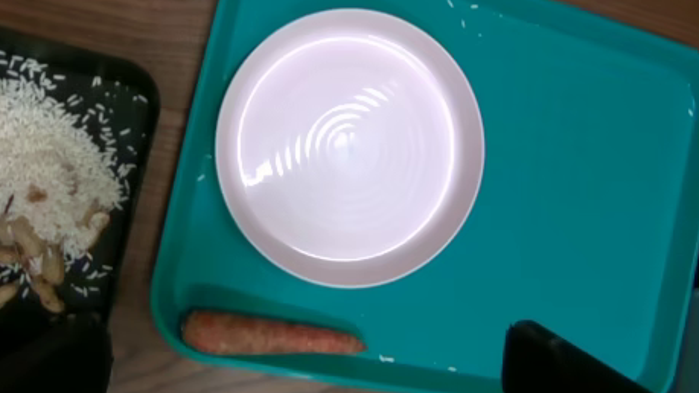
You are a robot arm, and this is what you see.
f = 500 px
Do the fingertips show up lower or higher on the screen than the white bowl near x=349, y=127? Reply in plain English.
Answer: The fingertips are lower in the photo.
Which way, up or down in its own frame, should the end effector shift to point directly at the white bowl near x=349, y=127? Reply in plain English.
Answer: Go down.
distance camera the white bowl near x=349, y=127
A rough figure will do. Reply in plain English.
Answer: Looks like 35 cm.
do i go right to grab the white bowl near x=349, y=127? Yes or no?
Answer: Yes
